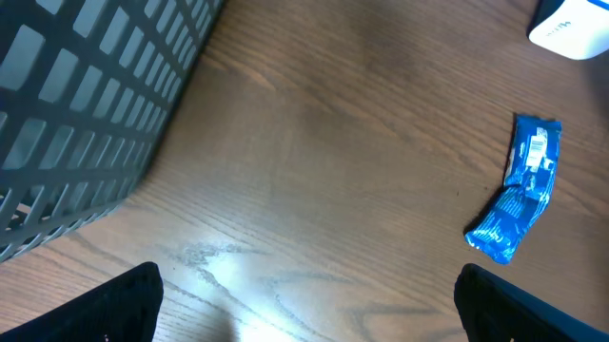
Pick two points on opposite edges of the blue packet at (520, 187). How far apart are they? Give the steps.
Actual span ~ 18.6 cm
Edges: (490, 257), (549, 121)
Apparent span = sqrt((549 - 490)**2 + (257 - 121)**2) = 148 px
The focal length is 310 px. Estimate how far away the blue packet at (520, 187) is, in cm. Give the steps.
Depth = focal length * actual span / apparent span = 310 * 18.6 / 148 = 39.0 cm
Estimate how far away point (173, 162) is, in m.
0.355
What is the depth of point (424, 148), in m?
0.382
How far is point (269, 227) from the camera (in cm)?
36.4
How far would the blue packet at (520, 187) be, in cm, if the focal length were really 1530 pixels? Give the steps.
Depth = focal length * actual span / apparent span = 1530 * 18.6 / 148 = 192.3 cm
